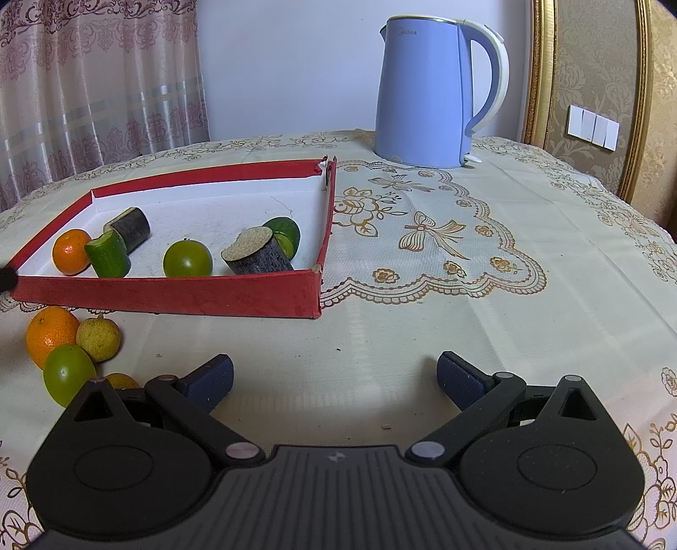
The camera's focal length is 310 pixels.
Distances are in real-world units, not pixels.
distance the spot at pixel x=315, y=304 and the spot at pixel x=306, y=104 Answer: It comes to 107.8 centimeters.
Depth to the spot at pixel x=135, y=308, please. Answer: 18.2 centimeters from the camera.
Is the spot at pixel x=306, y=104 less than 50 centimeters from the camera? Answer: No.
